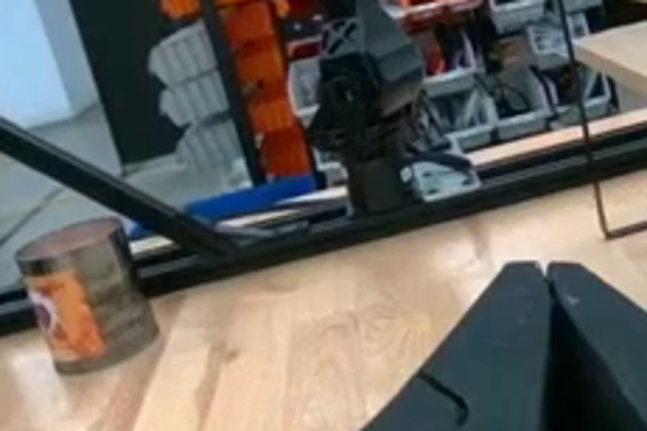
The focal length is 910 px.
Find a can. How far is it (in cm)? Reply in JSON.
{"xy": [74, 298], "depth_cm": 62.6}
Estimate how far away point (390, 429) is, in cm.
6.5
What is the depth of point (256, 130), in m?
2.947
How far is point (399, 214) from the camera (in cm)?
76.4
